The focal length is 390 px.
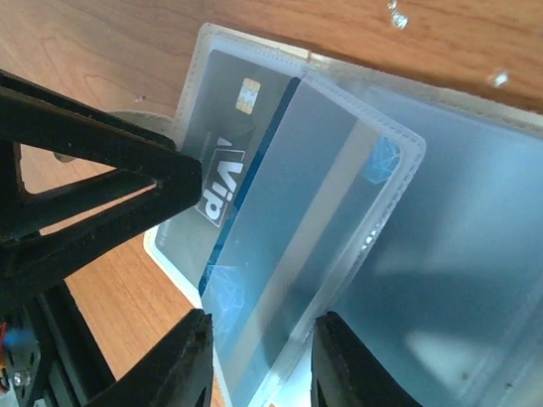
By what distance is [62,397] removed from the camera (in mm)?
252

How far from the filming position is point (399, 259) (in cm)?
9.8

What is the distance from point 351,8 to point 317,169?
0.164ft

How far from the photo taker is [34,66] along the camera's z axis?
0.956 ft

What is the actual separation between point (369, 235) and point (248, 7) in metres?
0.10

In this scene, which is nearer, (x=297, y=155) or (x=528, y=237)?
(x=528, y=237)

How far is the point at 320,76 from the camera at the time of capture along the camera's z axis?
0.376ft

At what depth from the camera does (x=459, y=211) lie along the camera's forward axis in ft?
0.29

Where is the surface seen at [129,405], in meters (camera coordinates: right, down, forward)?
(-0.020, 0.029, 0.055)

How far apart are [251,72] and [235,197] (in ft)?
0.14

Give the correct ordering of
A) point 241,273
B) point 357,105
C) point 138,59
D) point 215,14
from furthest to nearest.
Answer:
point 138,59 → point 215,14 → point 241,273 → point 357,105

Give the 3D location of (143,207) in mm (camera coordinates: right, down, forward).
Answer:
(-40, 1, 119)

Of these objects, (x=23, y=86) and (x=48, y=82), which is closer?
(x=23, y=86)

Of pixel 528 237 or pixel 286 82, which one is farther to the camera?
pixel 286 82

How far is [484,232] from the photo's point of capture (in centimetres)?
8.7

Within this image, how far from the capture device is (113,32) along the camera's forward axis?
20.9cm

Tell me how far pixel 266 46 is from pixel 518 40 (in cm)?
7.7

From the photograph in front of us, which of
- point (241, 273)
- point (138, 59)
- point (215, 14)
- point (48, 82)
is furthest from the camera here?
point (48, 82)

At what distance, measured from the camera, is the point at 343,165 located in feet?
0.33

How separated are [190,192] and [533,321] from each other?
3.88 inches

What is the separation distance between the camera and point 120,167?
111mm

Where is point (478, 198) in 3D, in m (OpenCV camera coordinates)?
(0.046, -0.001, 0.087)

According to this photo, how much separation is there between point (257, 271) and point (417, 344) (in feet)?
0.16
